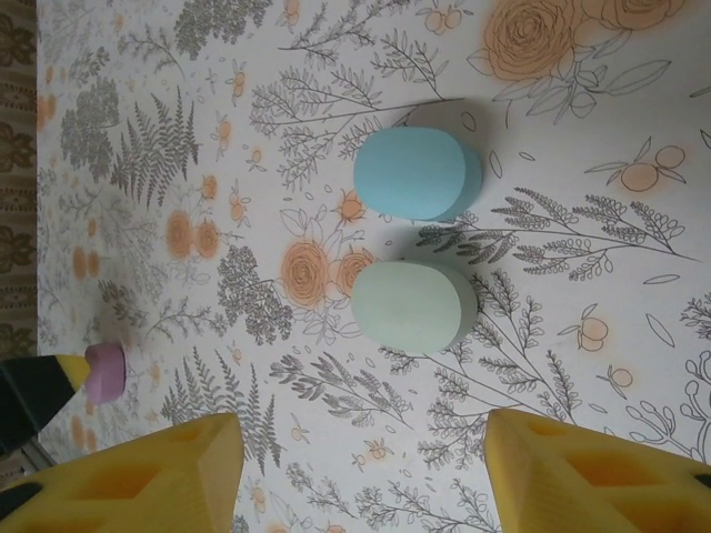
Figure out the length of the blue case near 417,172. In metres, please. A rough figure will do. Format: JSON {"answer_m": 0.06}
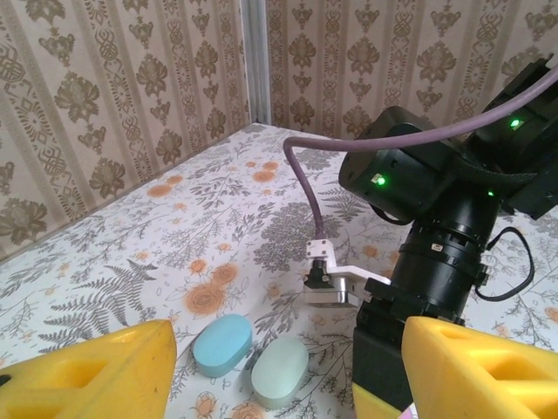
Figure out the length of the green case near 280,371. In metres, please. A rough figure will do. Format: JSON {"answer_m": 0.06}
